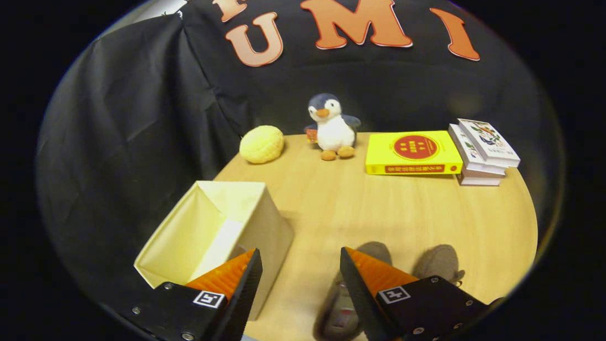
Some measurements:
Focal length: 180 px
Operator: What distance is the pale cream storage box at (197, 231) from the camera at?
Robot: approx. 35.0 centimeters
Operator: Tell me the distance from the viewpoint to the plush penguin at (331, 127).
Robot: approx. 52.8 centimeters
Operator: Estimate the camera's range to the yellow round cushion at (261, 144).
Robot: approx. 59.7 centimeters
Operator: Work out how far the wooden table at (380, 209) is from the camera's viewpoint.
Robot: approx. 36.7 centimeters
Operator: What depth would a depth sensor at the camera report for point (281, 136)?
Robot: approx. 64.5 centimeters
